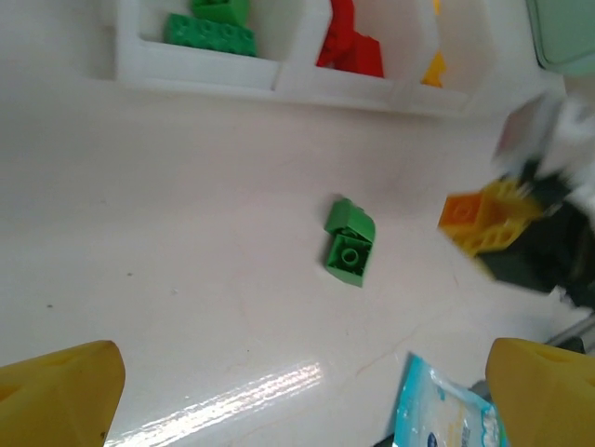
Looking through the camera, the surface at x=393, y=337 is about 34.7 cm away.
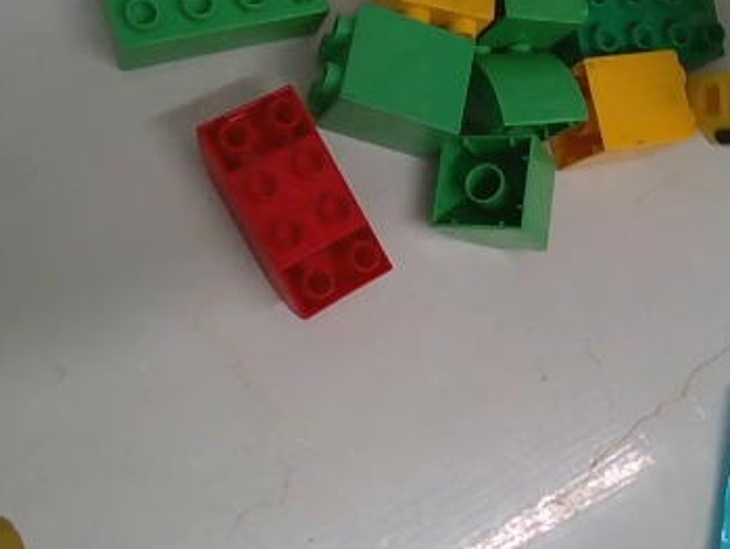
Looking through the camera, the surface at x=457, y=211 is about 26.8 cm away.
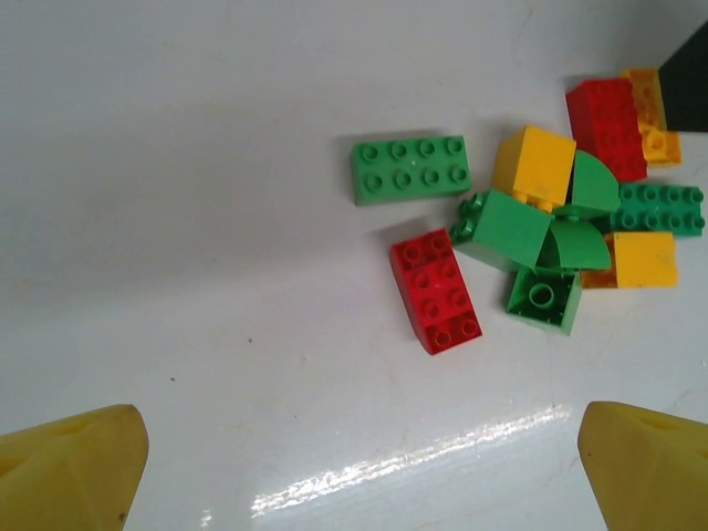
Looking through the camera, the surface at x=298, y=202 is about 24.5 cm away.
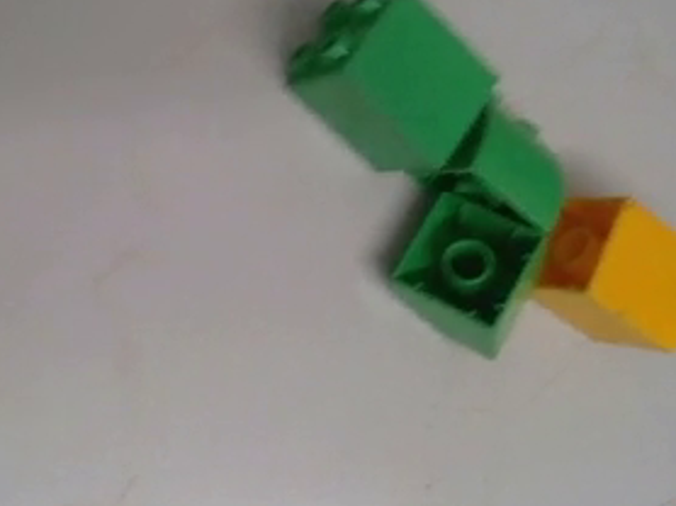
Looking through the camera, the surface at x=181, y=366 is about 25.5 cm away.
